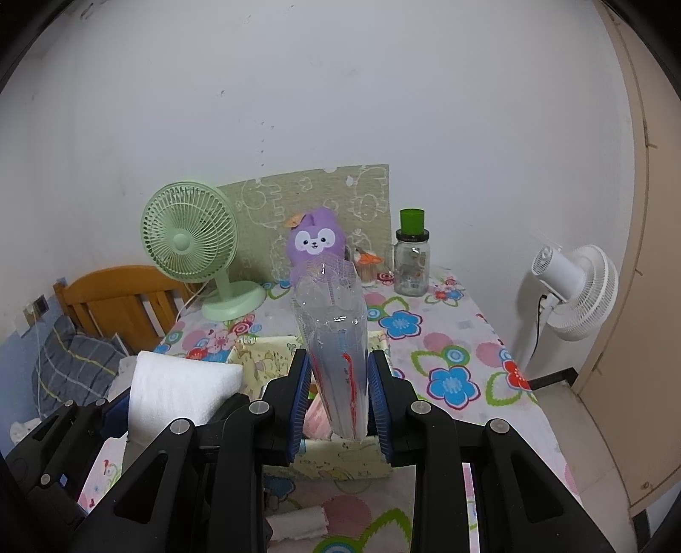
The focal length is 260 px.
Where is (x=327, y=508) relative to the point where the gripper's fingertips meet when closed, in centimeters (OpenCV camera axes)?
(-1.2, 19.4, 7.9)

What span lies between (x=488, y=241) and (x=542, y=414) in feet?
1.718

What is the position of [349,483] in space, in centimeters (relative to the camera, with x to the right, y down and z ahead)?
(1.2, 21.3, 23.4)

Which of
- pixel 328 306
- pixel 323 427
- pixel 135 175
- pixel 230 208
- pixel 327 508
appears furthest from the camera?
pixel 135 175

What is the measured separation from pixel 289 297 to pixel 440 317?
34.9cm

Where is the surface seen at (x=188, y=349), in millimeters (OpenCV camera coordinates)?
(-311, 121, 472)

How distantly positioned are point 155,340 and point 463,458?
106.3 centimetres

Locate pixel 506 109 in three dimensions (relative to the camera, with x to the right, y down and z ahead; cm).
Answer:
(45.0, -48.8, 46.3)

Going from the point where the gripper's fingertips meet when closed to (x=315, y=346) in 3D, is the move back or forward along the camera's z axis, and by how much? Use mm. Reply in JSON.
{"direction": "back", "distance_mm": 43}

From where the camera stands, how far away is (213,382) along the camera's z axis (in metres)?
0.109

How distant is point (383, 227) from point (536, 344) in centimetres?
58.1

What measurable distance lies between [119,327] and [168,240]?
2.350 feet

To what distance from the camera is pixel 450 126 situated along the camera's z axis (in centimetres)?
51.1

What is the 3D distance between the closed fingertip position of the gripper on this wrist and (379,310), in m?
0.413

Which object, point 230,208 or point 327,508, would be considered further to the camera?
point 230,208

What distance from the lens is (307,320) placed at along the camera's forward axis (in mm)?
82

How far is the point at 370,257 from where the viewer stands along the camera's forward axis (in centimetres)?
58.0

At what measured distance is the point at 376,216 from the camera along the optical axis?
63.2cm

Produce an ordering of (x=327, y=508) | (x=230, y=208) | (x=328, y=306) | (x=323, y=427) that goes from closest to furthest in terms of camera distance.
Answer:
(x=328, y=306) < (x=327, y=508) < (x=323, y=427) < (x=230, y=208)

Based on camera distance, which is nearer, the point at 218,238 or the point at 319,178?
the point at 218,238

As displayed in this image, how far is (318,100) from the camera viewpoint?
1.621 ft

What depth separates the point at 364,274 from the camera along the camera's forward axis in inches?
24.26

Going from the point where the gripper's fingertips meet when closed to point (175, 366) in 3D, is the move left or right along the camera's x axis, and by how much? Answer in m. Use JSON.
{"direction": "left", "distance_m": 0.083}

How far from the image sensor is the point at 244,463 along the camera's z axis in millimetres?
53

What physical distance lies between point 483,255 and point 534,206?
237mm

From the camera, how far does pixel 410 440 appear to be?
2.60 inches

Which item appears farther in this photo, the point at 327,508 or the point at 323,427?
the point at 323,427
